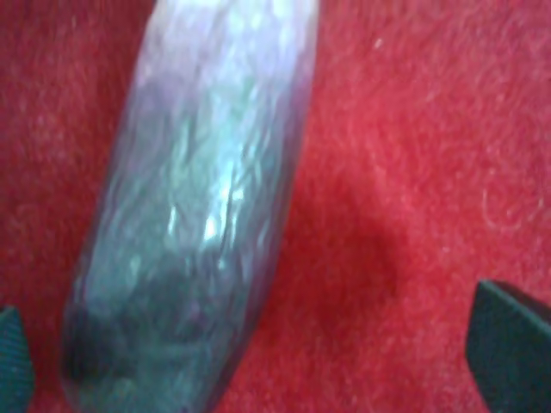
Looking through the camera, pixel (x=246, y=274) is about 10.9 cm away.
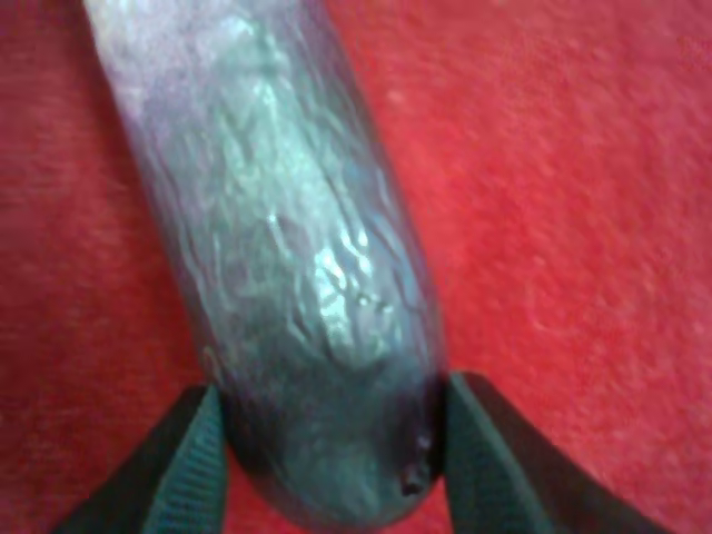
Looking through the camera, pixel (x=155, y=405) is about 14.7 cm away.
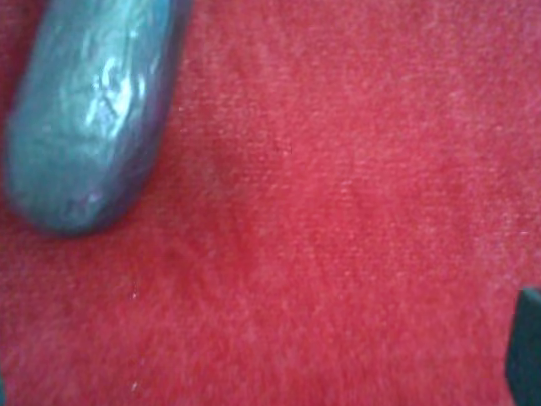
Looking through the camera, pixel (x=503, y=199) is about 22.0 cm away.
